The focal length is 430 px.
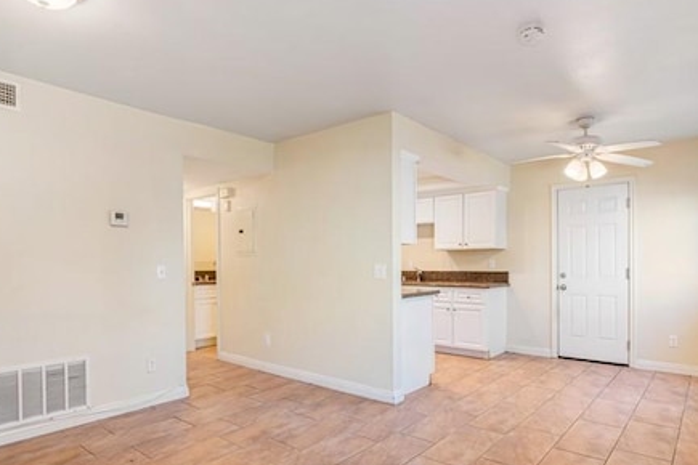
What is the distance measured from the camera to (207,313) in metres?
6.41

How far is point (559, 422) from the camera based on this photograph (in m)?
2.97

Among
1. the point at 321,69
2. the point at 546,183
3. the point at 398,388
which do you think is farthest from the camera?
the point at 546,183

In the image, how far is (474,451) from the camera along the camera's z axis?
8.45 ft

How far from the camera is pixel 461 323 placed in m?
5.18

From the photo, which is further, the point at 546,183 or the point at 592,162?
the point at 546,183

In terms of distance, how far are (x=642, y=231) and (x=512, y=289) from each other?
5.39 feet

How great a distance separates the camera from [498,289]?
17.3ft

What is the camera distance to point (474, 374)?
434 cm

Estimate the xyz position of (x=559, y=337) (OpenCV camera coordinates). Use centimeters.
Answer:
(263, 131, 498)

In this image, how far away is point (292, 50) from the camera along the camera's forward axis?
2.75 meters

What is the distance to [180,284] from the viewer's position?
4.02 m

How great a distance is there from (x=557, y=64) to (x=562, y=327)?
11.2 feet

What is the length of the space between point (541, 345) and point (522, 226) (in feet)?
5.06

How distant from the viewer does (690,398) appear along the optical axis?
133 inches

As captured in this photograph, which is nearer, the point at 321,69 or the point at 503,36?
the point at 503,36

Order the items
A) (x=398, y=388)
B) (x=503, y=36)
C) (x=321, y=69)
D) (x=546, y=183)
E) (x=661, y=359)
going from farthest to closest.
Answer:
1. (x=546, y=183)
2. (x=661, y=359)
3. (x=398, y=388)
4. (x=321, y=69)
5. (x=503, y=36)

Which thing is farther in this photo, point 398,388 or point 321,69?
point 398,388

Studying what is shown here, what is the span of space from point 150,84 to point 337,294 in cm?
225

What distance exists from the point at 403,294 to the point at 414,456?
1.59 m

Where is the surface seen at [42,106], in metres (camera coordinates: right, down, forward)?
(-2.17, -0.88, 3.36)

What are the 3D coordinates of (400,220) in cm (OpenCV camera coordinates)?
(48, -9, 378)

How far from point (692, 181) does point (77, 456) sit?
5868 mm
